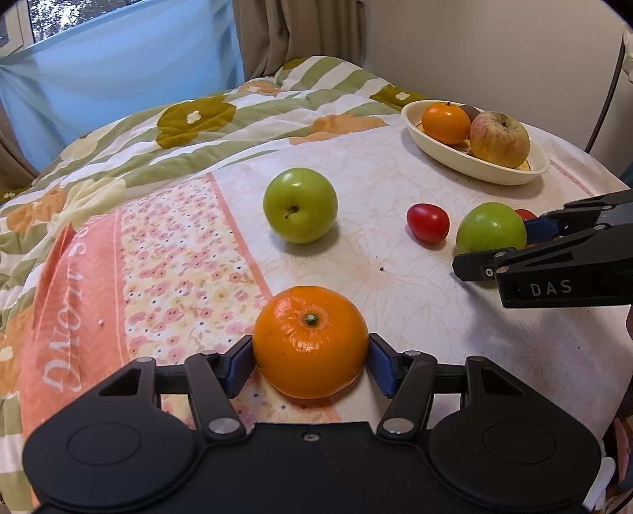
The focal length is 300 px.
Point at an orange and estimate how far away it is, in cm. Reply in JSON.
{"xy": [311, 338], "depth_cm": 12.9}
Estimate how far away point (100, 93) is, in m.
0.868
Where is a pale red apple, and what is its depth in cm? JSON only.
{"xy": [499, 140], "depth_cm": 23.6}
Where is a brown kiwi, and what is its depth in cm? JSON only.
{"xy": [469, 109], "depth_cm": 31.9}
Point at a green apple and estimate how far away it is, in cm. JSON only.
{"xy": [300, 199], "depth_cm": 19.0}
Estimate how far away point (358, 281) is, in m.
0.198
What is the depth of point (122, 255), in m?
0.224
